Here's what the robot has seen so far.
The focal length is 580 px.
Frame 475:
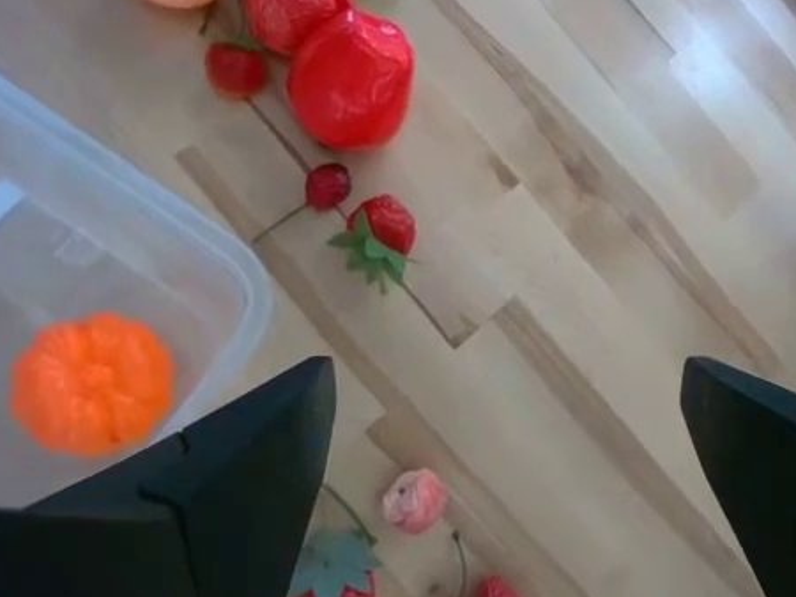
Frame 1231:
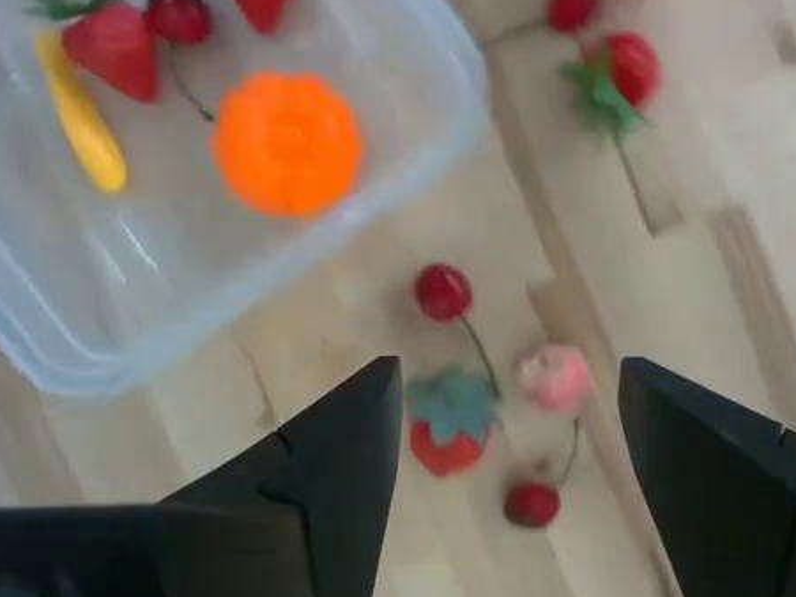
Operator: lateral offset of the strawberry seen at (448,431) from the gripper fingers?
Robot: 1.9 cm to the left
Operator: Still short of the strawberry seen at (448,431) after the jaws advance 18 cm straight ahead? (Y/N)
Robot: N
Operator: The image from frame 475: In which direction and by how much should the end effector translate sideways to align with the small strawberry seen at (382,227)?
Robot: 5.1 cm to the left
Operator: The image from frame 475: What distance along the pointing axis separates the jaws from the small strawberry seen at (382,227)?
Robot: 15.5 cm
